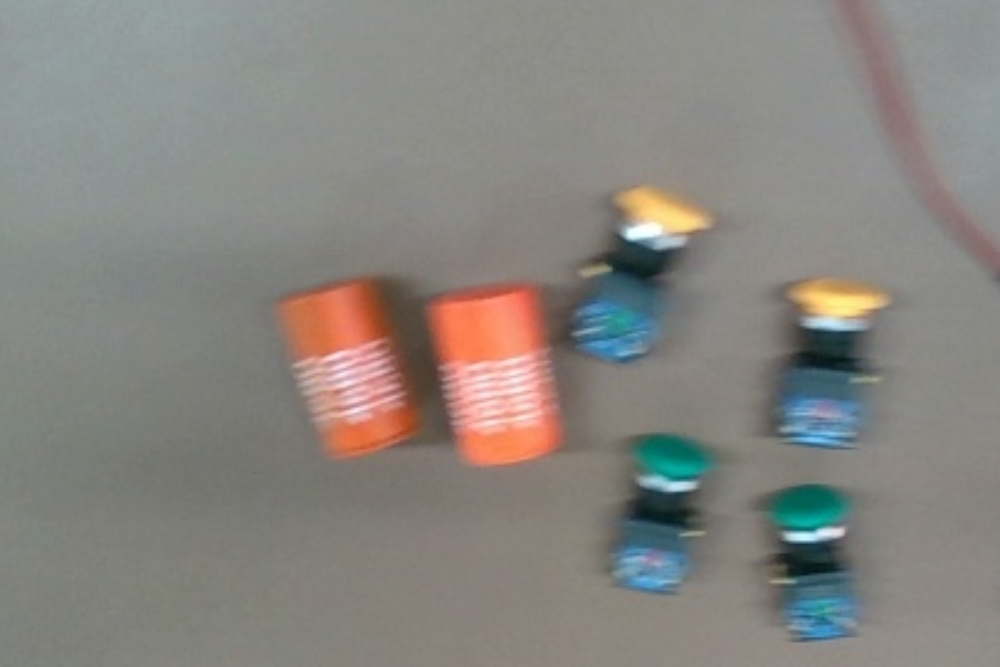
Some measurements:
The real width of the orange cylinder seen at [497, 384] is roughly 5.3 cm.
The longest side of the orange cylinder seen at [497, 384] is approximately 8.4 cm.
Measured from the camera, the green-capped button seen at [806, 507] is 48.8 cm away.
